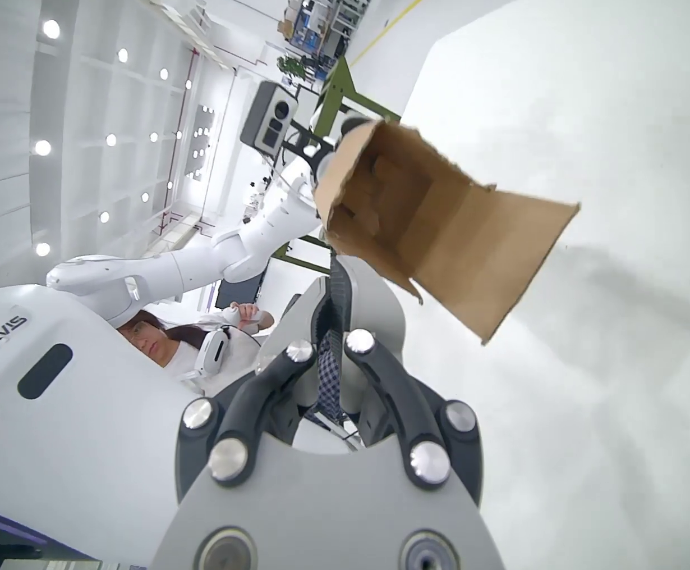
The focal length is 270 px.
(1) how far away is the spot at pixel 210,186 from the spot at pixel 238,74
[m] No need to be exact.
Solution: 2.19 m
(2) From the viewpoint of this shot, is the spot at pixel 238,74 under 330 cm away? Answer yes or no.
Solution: no
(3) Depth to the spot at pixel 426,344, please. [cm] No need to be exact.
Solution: 40 cm
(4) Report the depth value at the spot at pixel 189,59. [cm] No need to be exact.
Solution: 472 cm
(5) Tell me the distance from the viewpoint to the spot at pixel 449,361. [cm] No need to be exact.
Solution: 35 cm
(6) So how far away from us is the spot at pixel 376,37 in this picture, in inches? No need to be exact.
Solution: 108 in
